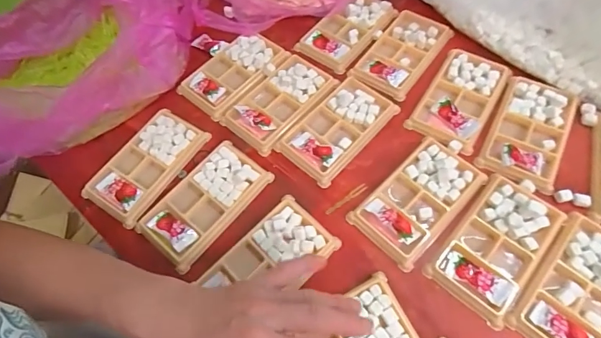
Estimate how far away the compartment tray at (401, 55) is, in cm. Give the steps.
Edge pixels: (431, 19), (376, 90)
True span: about 11.7 cm
Span in the image = sqrt((431 - 376)^2 + (90 - 19)^2) = 90 px
Focal length: about 410 px
Distance from the camera = focal length * true span / span in the image = 410 * 11.7 / 90 = 53.3 cm
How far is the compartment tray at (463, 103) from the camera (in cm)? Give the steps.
Edge pixels: (480, 56), (438, 141)
True span: about 11.4 cm
Span in the image = sqrt((480 - 438)^2 + (141 - 56)^2) = 95 px
Distance from the camera = focal length * true span / span in the image = 410 * 11.4 / 95 = 49.2 cm
